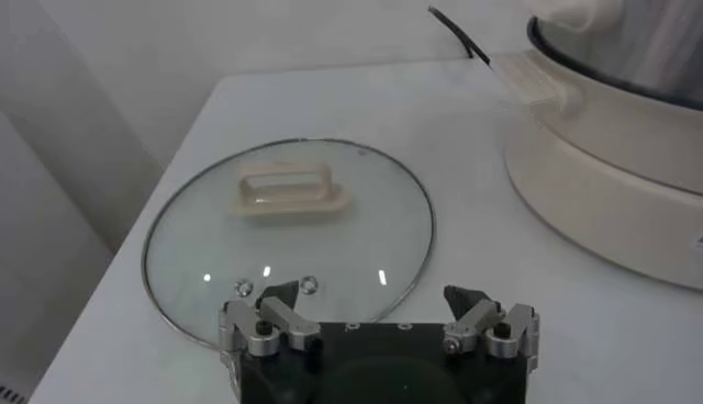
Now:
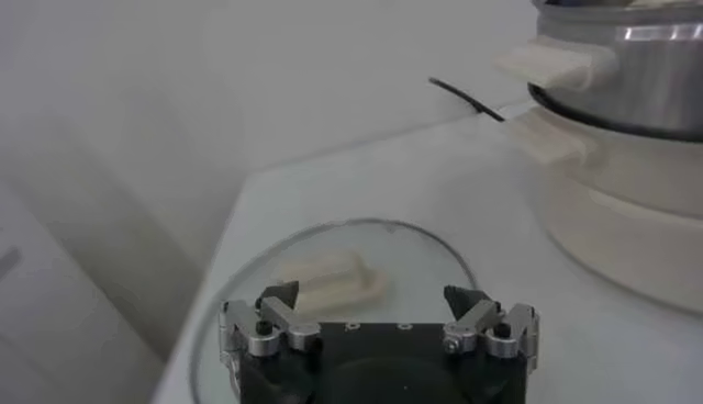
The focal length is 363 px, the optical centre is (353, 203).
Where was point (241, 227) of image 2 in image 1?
[208, 128]
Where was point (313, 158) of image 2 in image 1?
[294, 71]
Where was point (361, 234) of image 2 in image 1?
[332, 153]
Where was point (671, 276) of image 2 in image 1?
[608, 229]
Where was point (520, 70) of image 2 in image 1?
[525, 5]
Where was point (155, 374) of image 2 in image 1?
[103, 264]
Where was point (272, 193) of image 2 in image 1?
[246, 99]
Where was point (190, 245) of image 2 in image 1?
[151, 141]
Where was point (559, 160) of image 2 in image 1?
[540, 103]
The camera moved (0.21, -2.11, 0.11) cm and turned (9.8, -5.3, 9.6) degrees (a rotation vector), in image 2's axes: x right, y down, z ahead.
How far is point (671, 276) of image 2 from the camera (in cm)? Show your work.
Match in image 1: (608, 229)
Lens distortion: small
Without the rotation = (608, 229) rotated by (-9.8, 5.3, -9.6) degrees = (673, 246)
Disparity in y = 246 - 276 = -30 px
Pixels from centre = 246 - 203 = 43 px
Depth = (focal length * move down - pixels from centre * move ahead) / disparity = (363 * (-2.11) - 43 * 0.11) / (-30) = (-765.93 - 4.73) / (-30) = -770.66 / (-30) = 25.7 cm
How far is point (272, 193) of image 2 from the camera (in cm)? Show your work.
Match in image 1: (246, 99)
Lens distortion: small
Without the rotation = (246, 99) rotated by (-9.8, 5.3, -9.6) degrees = (274, 180)
Disparity in y = 180 - 193 = -13 px
Pixels from centre = 180 - 203 = -23 px
Depth = (focal length * move down - pixels from centre * move ahead) / disparity = (363 * (-2.11) - (-23) * 0.11) / (-13) = (-765.93 - (-2.53)) / (-13) = -763.4 / (-13) = 58.7 cm
